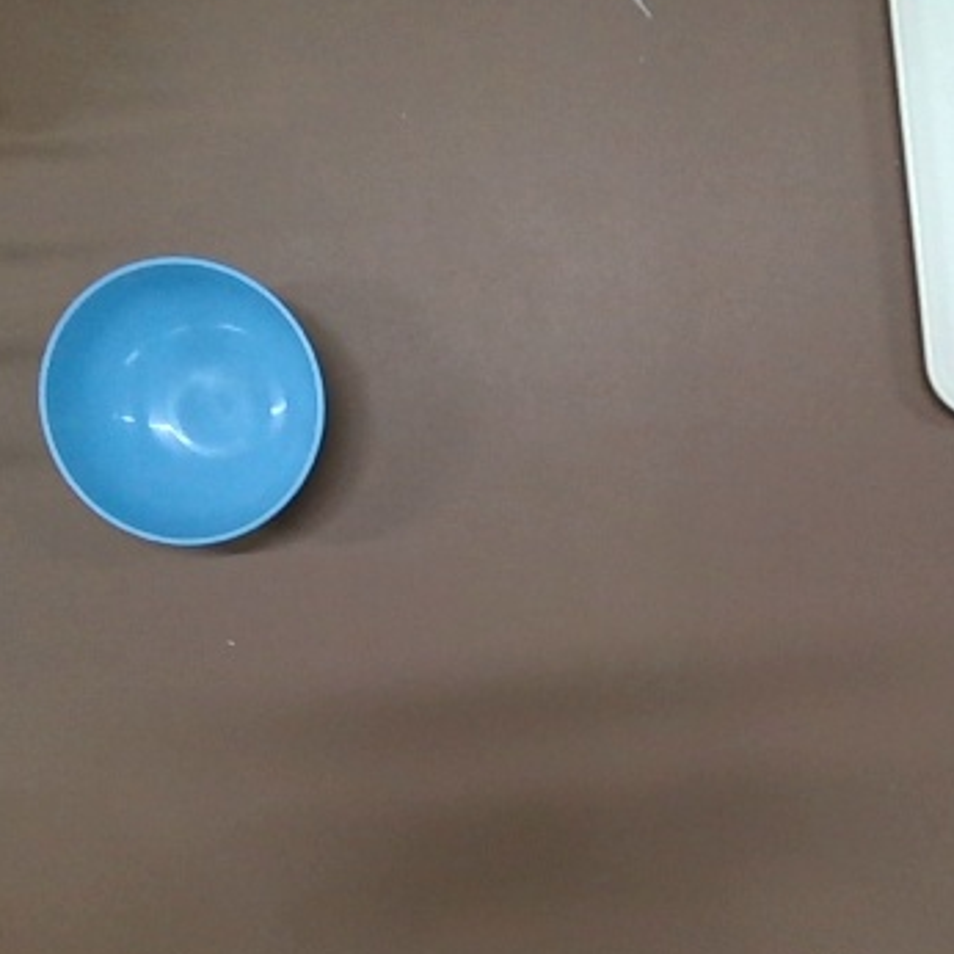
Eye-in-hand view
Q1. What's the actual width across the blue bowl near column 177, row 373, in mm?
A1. ~136 millimetres

